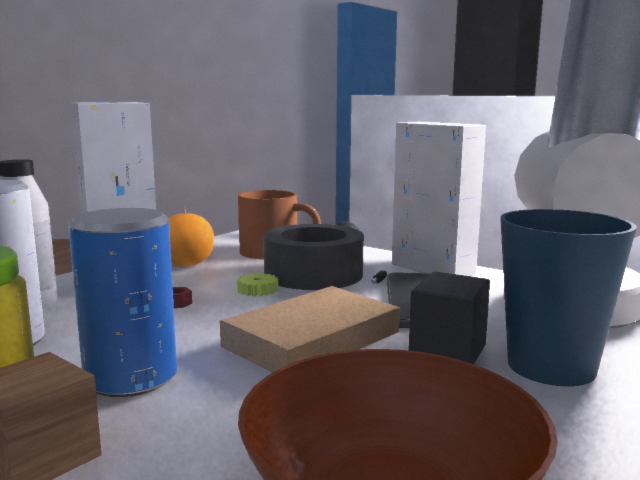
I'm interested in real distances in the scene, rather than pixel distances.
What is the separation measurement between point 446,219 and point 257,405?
16.02 inches

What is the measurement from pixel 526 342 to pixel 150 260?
0.893 feet

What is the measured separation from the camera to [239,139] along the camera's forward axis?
325.6 centimetres

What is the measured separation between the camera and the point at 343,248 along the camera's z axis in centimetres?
65.3

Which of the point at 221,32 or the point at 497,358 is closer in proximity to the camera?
the point at 497,358

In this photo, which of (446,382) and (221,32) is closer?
(446,382)

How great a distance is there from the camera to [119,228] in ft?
1.294

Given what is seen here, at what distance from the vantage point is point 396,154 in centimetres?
72.0

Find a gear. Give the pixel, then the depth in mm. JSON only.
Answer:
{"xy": [257, 284], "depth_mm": 633}

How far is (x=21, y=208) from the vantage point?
18.86 inches

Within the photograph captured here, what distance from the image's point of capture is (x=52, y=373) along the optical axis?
0.346 metres

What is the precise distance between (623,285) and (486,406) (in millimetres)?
283

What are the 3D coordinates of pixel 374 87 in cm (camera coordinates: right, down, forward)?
(23.0, -64.3, 258.6)

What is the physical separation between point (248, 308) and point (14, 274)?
0.860 ft

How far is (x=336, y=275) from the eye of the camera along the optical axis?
0.656 metres

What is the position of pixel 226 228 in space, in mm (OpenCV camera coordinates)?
(-514, -63, 3374)

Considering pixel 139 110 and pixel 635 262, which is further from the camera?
pixel 635 262

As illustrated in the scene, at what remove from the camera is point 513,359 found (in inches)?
18.22

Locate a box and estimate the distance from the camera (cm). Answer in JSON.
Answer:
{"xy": [437, 196], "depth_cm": 68.4}
